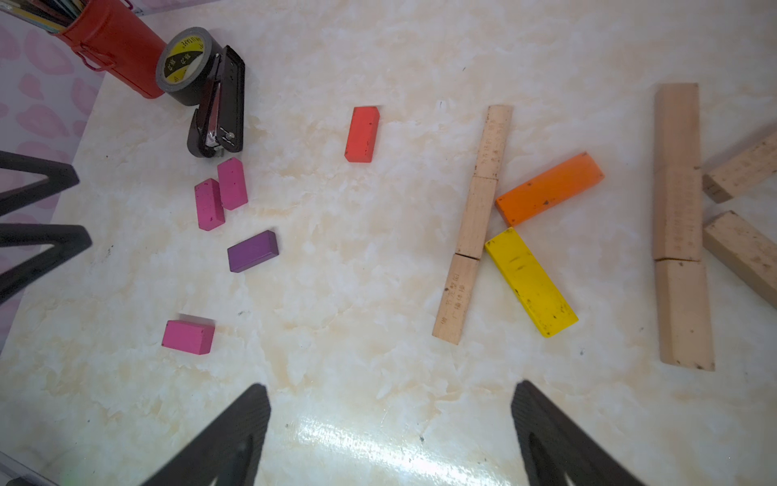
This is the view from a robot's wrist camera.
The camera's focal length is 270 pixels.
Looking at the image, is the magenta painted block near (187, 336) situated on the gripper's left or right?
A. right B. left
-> B
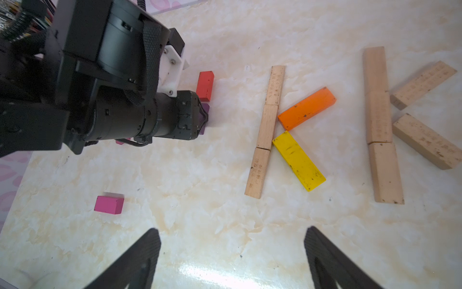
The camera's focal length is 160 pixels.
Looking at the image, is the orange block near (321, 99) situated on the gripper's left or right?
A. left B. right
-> B
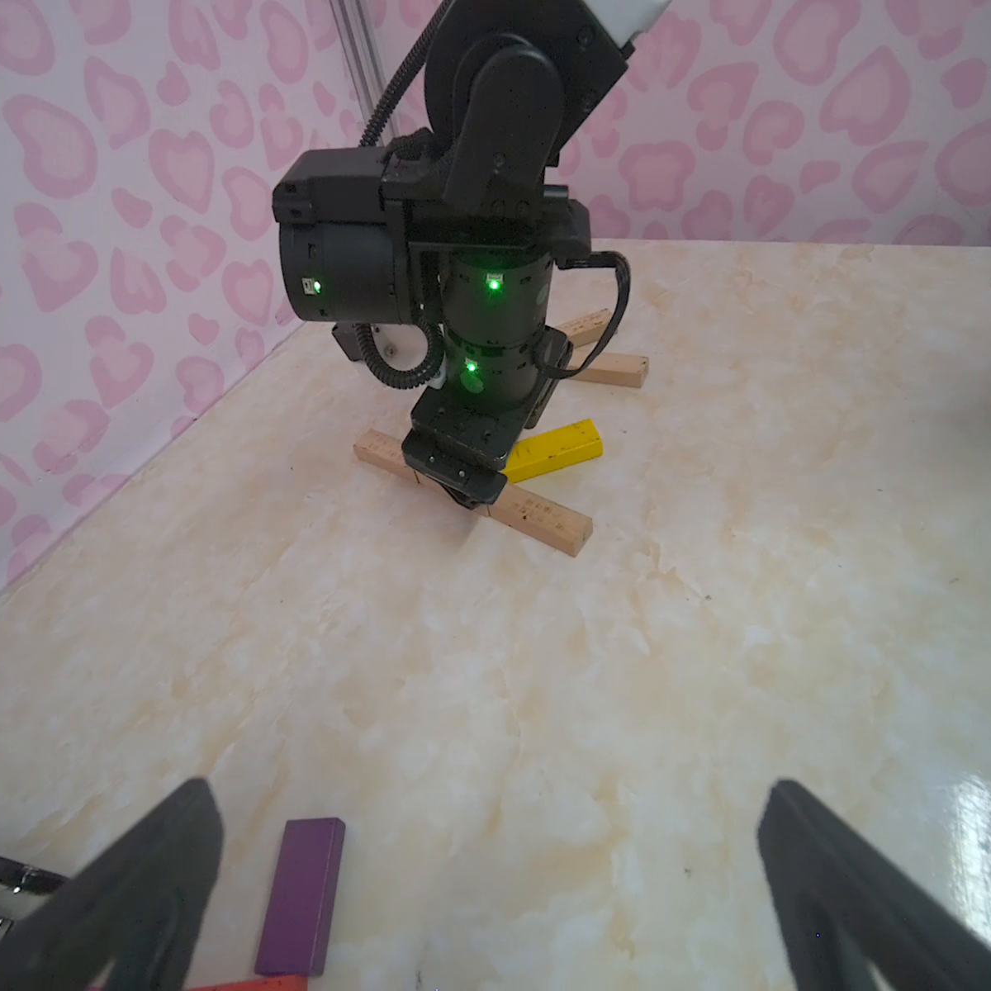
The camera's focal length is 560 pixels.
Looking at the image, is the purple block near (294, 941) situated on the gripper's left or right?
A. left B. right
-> A
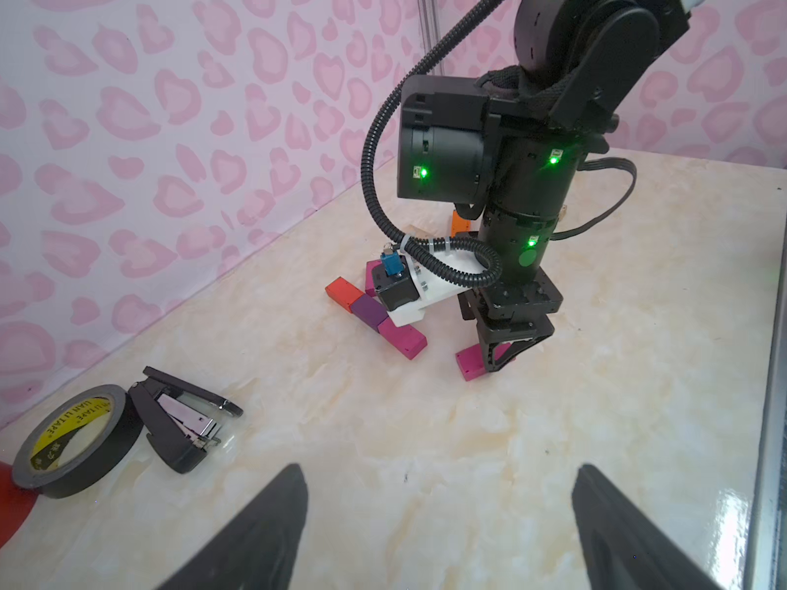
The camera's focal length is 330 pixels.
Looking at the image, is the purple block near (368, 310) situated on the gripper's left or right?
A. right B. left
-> B
